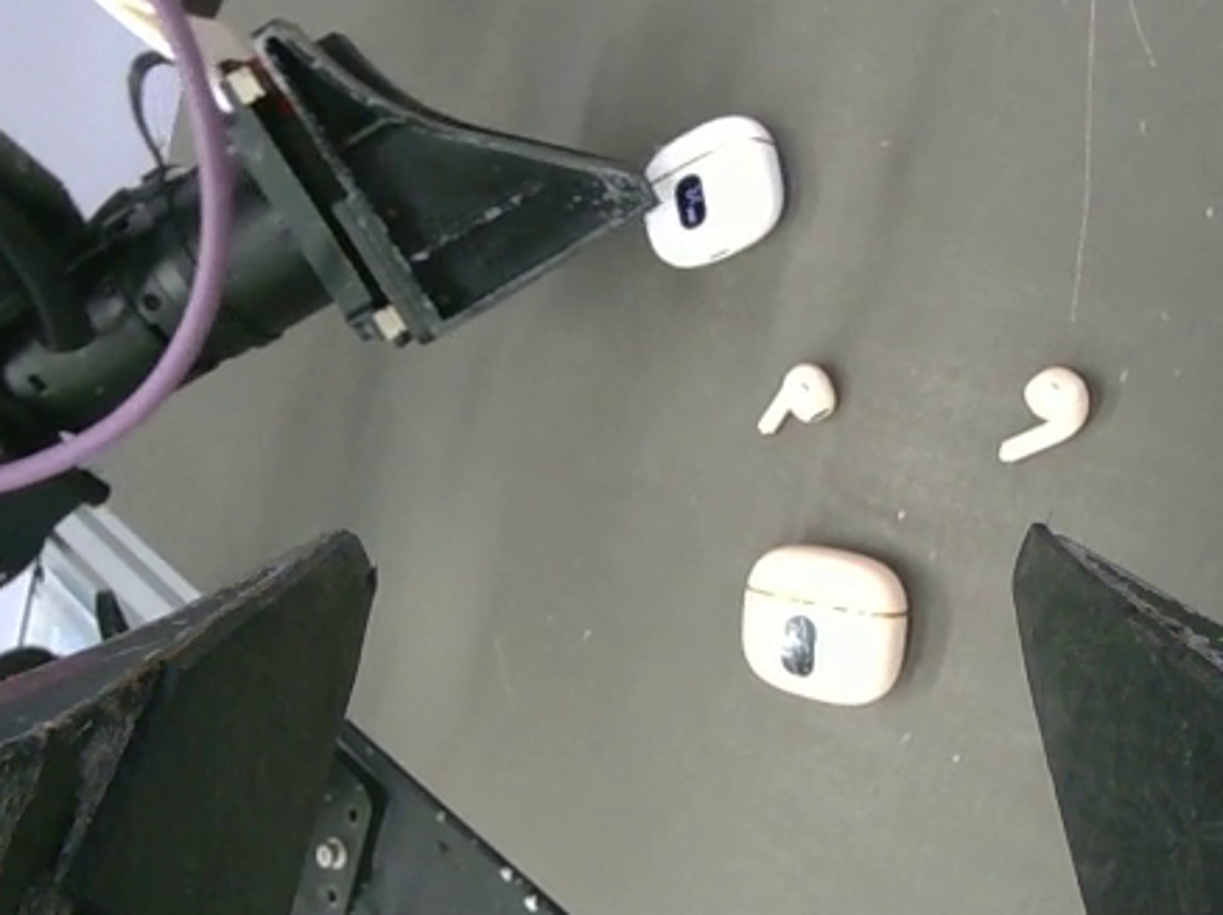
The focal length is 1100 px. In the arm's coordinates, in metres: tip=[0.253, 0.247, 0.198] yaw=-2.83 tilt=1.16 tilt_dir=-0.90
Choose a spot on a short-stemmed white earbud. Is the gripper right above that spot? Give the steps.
Short-stemmed white earbud: pixel (1059, 395)
Where the gripper would land: (1132, 577)
Gap right in the image ≈ -0.013 m
Gap up in the image ≈ 0.048 m
Image right, in the arm's axes = (cos(yaw), sin(yaw)) = (cos(-2.83), sin(-2.83)) = (-0.952, -0.307)
Image up, in the arm's axes = (-sin(yaw), cos(yaw)) = (0.307, -0.952)
Move = gap right × image right + gap up × image up = -0.013 × (-0.952, -0.307) + 0.048 × (0.307, -0.952) = (0.027, -0.042) m
Target = tip + move = (0.253, 0.247) + (0.027, -0.042) = (0.280, 0.205) m
Length of the move = √(0.027² + (-0.042)²) = 0.050 m
Lined up (within 0.02 m)? 0.050 ≥ 0.02, so no
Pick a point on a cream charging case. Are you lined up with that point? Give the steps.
Cream charging case: pixel (821, 605)
Where the gripper would land: (1132, 577)
Gap right in the image ≈ -0.085 m
Gap up in the image ≈ -0.008 m
Image right, in the arm's axes = (cos(yaw), sin(yaw)) = (cos(-2.83), sin(-2.83)) = (-0.952, -0.307)
Image up, in the arm's axes = (-sin(yaw), cos(yaw)) = (0.307, -0.952)
Move = gap right × image right + gap up × image up = -0.085 × (-0.952, -0.307) + (-0.008) × (0.307, -0.952) = (0.078, 0.034) m
Target = tip + move = (0.253, 0.247) + (0.078, 0.034) = (0.331, 0.281) m
Length of the move = √(0.078² + 0.034²) = 0.085 m
Lined up (within 0.02 m)? 0.085 ≥ 0.02, so no
